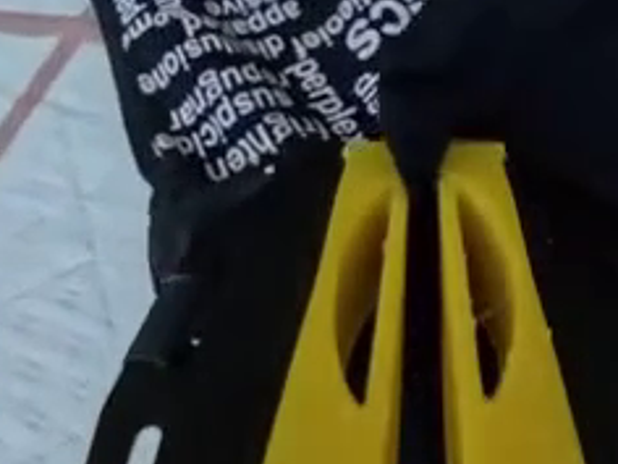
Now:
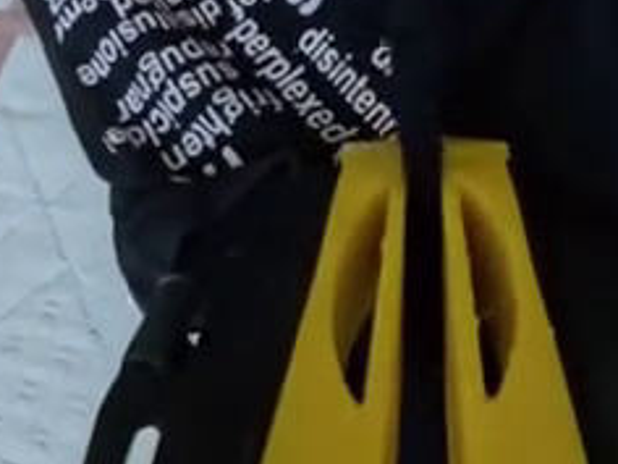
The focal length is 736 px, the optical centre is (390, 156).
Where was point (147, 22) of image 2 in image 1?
[213, 44]
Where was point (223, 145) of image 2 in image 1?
[266, 162]
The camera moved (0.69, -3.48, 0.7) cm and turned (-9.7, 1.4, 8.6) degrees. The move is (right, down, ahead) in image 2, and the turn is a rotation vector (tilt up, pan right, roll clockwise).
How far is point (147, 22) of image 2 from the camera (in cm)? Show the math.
Same point in image 1: (213, 44)
Lens distortion: too large to triangulate
Depth by eye ≈ 31.4 cm
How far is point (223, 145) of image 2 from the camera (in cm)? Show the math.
Same point in image 1: (266, 162)
Lens distortion: small
With the camera's turn undone = (266, 162) rotated by (9.7, -1.4, -8.6) degrees = (239, 57)
Disparity in y = 57 − 145 = -88 px
Pixels from centre = 57 − 156 = -99 px
Depth = (focal length × move down − pixels from centre × move ahead) / disparity = (736 × (-3.48) − (-99) × 0.7) / (-88) = (-2561.28 − (-69.3)) / (-88) = -2491.98 / (-88) = 28.3 cm
